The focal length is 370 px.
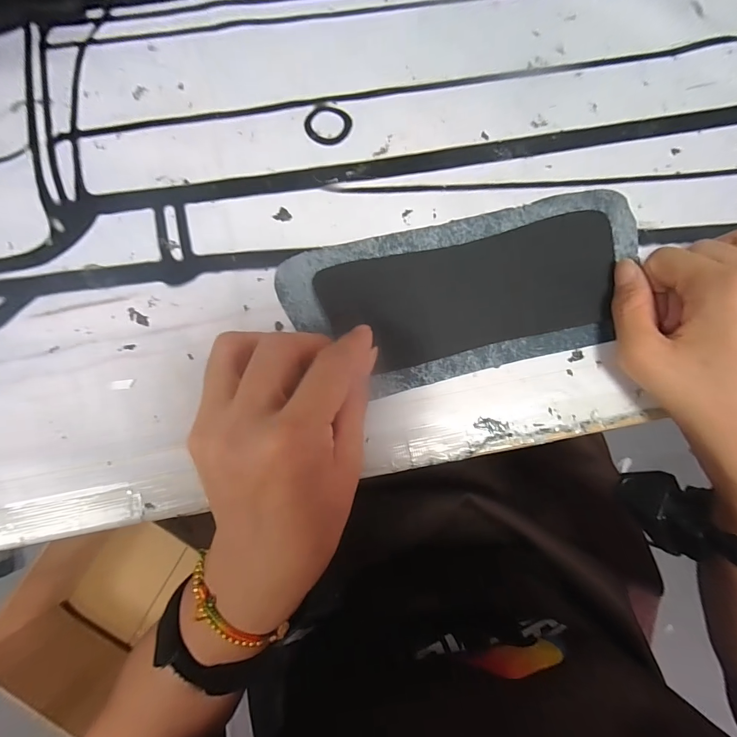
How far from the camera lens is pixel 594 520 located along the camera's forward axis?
0.391 m

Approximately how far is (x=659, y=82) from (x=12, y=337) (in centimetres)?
45.5

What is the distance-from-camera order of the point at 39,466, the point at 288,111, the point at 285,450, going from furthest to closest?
the point at 288,111, the point at 39,466, the point at 285,450

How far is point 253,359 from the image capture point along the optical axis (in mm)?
169

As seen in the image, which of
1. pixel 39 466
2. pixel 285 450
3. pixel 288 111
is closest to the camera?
pixel 285 450

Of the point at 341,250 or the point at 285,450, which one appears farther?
the point at 341,250

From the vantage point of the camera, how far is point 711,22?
266mm

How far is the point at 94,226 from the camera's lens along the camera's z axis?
229mm

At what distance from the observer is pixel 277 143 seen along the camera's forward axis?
24.1cm

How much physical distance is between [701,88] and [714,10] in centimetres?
6.9

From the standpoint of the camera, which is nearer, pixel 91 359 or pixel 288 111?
pixel 91 359

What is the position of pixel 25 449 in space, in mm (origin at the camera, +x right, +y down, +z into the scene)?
(-194, 46, 209)

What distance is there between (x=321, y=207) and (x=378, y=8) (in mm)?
156

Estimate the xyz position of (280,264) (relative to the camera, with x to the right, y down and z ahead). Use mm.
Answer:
(-55, -64, 229)

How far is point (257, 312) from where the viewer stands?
22.4 cm

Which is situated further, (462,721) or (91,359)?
(462,721)

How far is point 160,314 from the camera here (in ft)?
0.727

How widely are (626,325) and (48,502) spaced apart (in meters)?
0.343

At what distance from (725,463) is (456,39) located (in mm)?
313

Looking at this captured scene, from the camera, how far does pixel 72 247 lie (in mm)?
227

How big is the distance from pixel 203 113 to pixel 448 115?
0.532 feet

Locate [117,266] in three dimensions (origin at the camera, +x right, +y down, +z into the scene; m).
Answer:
(-0.154, -0.062, 0.226)

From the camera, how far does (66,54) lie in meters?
0.247
